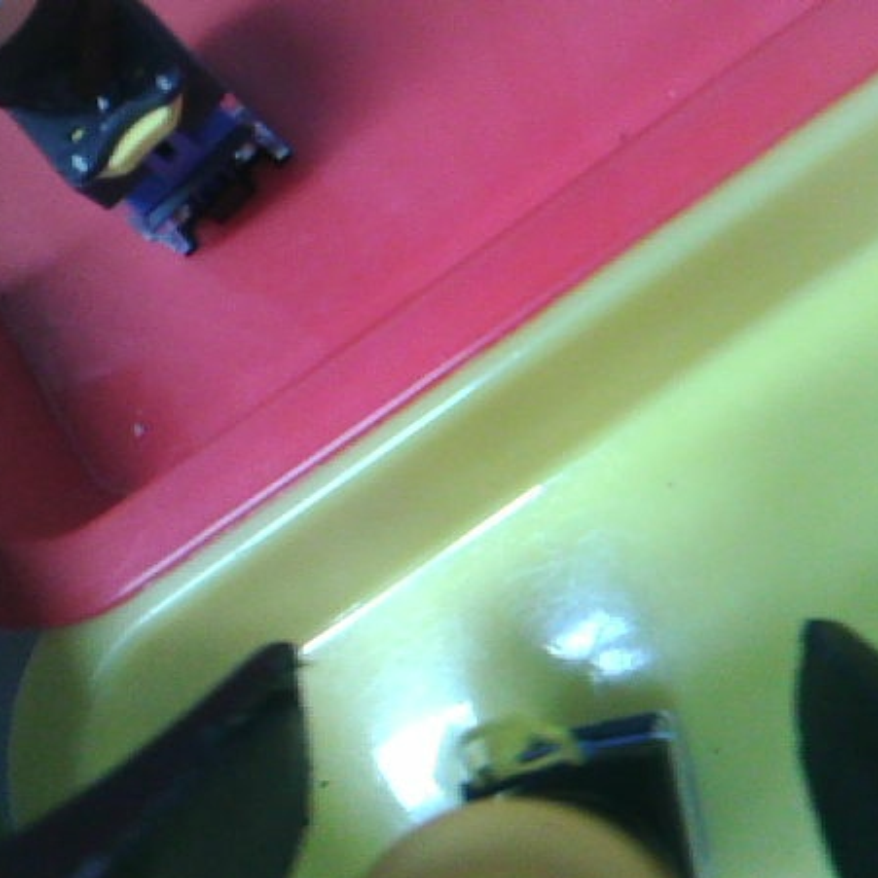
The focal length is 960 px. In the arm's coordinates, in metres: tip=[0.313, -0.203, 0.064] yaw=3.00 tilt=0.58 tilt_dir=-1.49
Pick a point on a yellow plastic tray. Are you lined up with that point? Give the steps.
Yellow plastic tray: pixel (865, 398)
Going straight down, the gripper lands at: (605, 688)
Offset right in the picture ≈ 0.047 m
Offset up in the picture ≈ 0.048 m
Picture right, in the arm's axes = (cos(yaw), sin(yaw)) = (cos(3.00), sin(3.00)) = (-0.990, 0.141)
Picture up, in the arm's axes = (-sin(yaw), cos(yaw)) = (-0.141, -0.990)
Move = offset right × picture right + offset up × picture up = 0.047 × (-0.990, 0.141) + 0.048 × (-0.141, -0.990) = (-0.053, -0.041) m
New position = tip + move = (0.313, -0.203) + (-0.053, -0.041) = (0.260, -0.244) m
Distance to move = √((-0.053)² + (-0.041)²) = 0.067 m
Lined up (within 0.02 m)? 0.067 ≥ 0.02, so no
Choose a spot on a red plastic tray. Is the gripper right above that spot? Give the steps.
Red plastic tray: pixel (129, 390)
Going straight down, the gripper lands at: (605, 688)
Offset right in the picture ≈ -0.091 m
Offset up in the picture ≈ 0.058 m
Picture right, in the arm's axes = (cos(yaw), sin(yaw)) = (cos(3.00), sin(3.00)) = (-0.990, 0.141)
Picture up, in the arm's axes = (-sin(yaw), cos(yaw)) = (-0.141, -0.990)
Move = offset right × picture right + offset up × picture up = -0.091 × (-0.990, 0.141) + 0.058 × (-0.141, -0.990) = (0.082, -0.070) m
New position = tip + move = (0.313, -0.203) + (0.082, -0.070) = (0.395, -0.273) m
Distance to move = √(0.082² + (-0.070)²) = 0.108 m
Lined up (within 0.02 m)? 0.108 ≥ 0.02, so no
